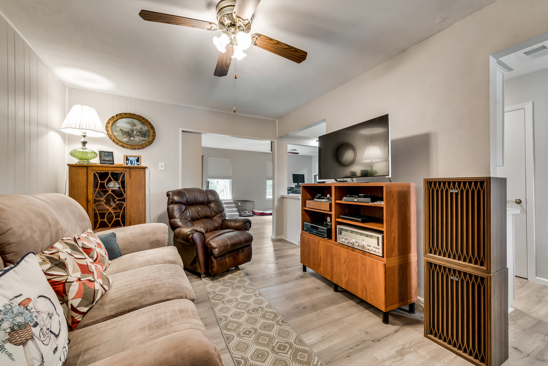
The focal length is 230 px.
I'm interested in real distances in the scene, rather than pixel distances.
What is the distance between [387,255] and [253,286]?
1.37 metres

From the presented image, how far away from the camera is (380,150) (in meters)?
2.03

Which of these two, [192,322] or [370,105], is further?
[370,105]

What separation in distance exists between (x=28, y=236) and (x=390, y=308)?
89.1 inches

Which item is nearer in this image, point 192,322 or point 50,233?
point 192,322

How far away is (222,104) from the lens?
3617 millimetres

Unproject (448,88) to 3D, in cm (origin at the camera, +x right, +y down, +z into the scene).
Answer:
(143, -77, 185)

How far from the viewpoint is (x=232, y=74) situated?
262cm

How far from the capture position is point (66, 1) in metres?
1.57

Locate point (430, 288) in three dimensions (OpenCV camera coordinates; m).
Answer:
(1.10, 0.74, 1.60)

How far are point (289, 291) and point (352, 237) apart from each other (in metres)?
0.83

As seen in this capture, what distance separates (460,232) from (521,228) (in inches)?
76.7

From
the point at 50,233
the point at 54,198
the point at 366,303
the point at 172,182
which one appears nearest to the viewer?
the point at 50,233

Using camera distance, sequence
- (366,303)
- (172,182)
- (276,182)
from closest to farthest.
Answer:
(366,303)
(172,182)
(276,182)

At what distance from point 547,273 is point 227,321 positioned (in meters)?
3.28

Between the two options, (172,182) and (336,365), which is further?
(172,182)

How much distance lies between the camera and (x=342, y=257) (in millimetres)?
2146

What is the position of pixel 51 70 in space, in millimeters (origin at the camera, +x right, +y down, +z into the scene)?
(-2466, -1241, 2508)

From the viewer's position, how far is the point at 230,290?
7.54ft

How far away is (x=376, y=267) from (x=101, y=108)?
3.86 metres

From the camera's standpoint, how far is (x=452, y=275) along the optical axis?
149 centimetres

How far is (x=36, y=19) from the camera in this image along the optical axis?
1745 millimetres

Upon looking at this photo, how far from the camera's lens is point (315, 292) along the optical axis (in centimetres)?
224
